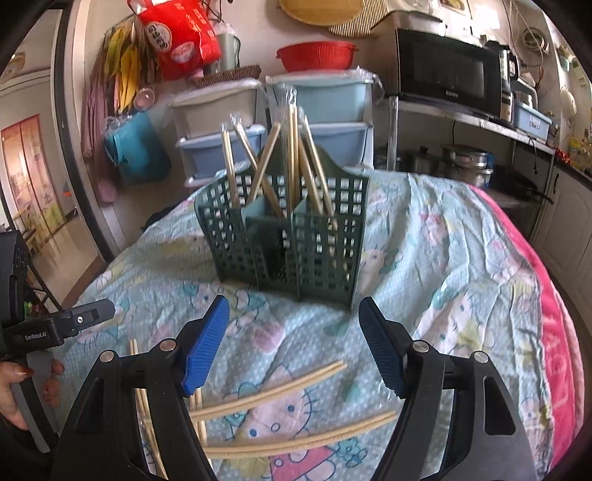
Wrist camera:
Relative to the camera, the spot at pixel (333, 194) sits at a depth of 24 cm.
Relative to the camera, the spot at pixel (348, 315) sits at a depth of 22 cm.
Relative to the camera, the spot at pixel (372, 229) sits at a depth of 35 cm.
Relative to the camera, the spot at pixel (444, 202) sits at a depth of 41 cm.
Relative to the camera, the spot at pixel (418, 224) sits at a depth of 35 cm.
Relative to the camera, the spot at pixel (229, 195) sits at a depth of 27 cm.
